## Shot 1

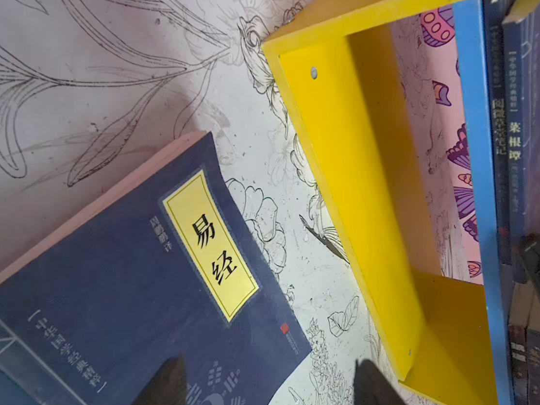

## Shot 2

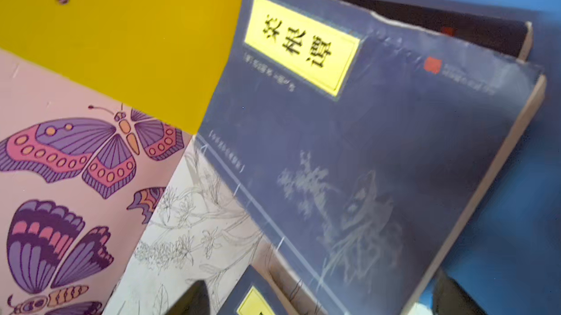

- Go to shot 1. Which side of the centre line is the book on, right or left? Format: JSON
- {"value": "left"}
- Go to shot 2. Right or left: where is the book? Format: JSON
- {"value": "right"}
